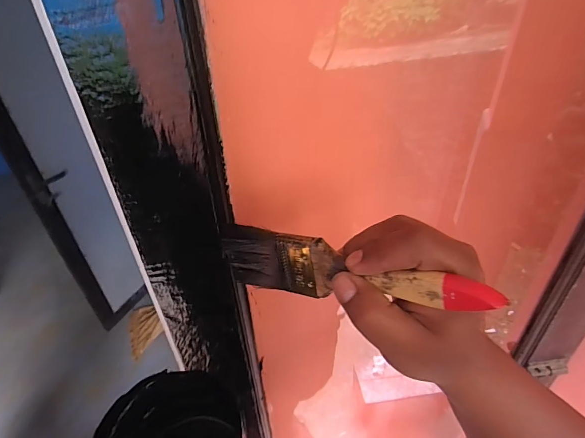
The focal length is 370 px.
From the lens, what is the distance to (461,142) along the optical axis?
200.3 centimetres

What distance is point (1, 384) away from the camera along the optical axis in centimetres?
170.7

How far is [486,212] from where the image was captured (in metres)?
1.36

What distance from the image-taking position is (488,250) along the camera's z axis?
1395 millimetres

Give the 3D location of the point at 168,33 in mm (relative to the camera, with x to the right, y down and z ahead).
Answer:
(-64, -96, 193)

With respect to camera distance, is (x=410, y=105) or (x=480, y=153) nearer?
(x=480, y=153)

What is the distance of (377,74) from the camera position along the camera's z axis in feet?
7.84

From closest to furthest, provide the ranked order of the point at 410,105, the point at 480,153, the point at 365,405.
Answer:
the point at 480,153 < the point at 365,405 < the point at 410,105

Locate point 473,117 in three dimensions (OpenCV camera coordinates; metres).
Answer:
(0.937, -0.524, 1.866)

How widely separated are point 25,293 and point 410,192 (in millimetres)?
2362

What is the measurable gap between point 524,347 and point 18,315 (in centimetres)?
230.3

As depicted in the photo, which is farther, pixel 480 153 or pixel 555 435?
pixel 480 153

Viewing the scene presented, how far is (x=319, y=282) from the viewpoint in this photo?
235mm

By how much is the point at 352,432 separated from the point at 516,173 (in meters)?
1.14

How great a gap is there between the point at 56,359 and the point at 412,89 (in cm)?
236.3

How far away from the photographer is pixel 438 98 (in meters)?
2.10

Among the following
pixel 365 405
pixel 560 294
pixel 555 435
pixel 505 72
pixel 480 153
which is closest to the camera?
pixel 555 435

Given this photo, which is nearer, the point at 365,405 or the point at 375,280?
the point at 375,280

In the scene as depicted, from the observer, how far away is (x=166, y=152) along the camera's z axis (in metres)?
0.23

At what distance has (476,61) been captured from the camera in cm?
177.7

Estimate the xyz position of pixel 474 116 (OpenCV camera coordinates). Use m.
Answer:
(0.938, -0.529, 1.857)

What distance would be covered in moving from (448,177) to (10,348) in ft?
8.14

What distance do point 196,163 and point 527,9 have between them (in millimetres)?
1202
